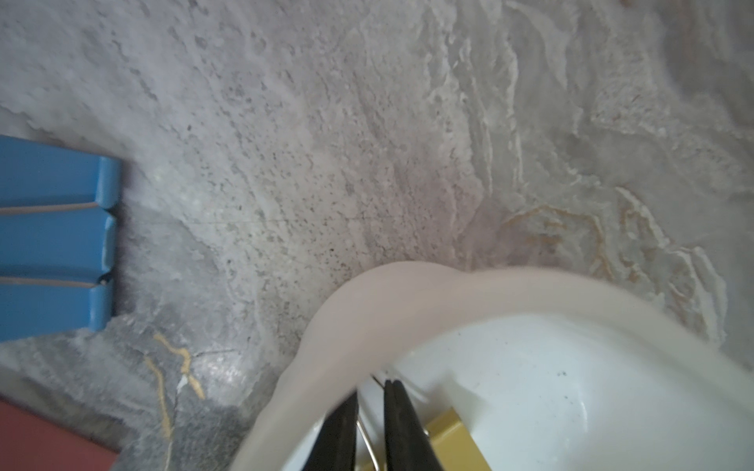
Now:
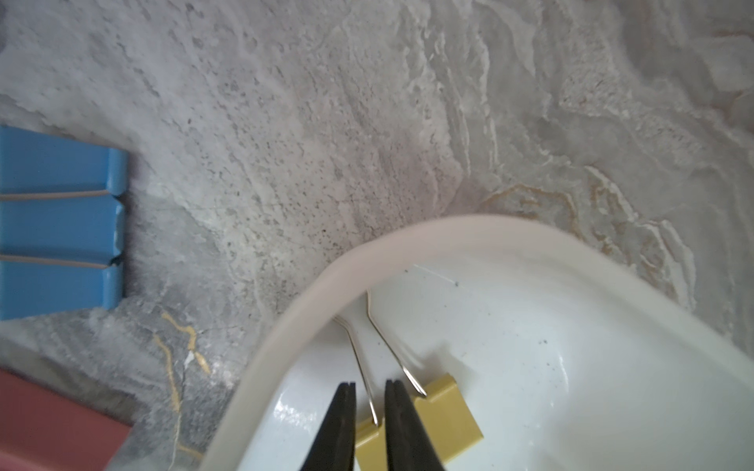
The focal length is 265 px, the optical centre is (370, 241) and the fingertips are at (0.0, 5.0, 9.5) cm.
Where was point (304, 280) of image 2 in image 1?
[309, 302]
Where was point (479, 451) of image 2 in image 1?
out of view
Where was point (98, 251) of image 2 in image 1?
[86, 268]
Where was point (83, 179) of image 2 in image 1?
[71, 190]
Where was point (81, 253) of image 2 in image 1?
[68, 271]
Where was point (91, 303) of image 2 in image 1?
[77, 325]
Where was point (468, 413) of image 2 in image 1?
[475, 449]
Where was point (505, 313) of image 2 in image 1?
[526, 345]
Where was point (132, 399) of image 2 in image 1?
[120, 424]
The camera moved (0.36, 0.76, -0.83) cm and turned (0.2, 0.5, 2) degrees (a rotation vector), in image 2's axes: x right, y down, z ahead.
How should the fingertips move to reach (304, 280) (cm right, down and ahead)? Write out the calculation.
Match in image 1: (309, 302)
Lens distortion: small
Corrected for the turn = (309, 302) rotated by (-0.2, -0.5, -2) degrees = (309, 305)
Disparity in y = 305 − 280 = 25 px
Pixels from centre = 305 − 241 = 64 px
Depth = (focal length × move down − pixels from centre × move ahead) ÷ disparity = (265 × 0.76 − 64 × (-0.83)) ÷ 25 = (201.4 − (-53.12)) ÷ 25 = 254.52 ÷ 25 = 10.2 cm
Right of the camera = (x − centre x) × depth ÷ focal length = (304 − 370) × 10.2 ÷ 265 = -2.5 cm
Down from the camera = (y − centre y) × depth ÷ focal length = (280 − 241) × 10.2 ÷ 265 = 1.5 cm
From the fingertips = (right, down, depth) − fingertips = (-2.5, 1.5, 10.2) − (0.0, 5.0, 9.5) = (-2.5, -3.5, 0.7) cm
Between the fingers? no
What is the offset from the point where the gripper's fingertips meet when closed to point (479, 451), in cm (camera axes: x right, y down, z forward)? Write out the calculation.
Match in image 1: out of view, so can't triangulate
Depth by eye ≈ 13.2 cm
Right of the camera ≈ 5.5 cm
Down from the camera ≈ 9.9 cm
From the fingertips = (right, down, depth) − fingertips = (5.5, 9.9, 13.2) − (0.0, 5.0, 9.5) = (5.5, 4.9, 3.7) cm
Between the fingers? no
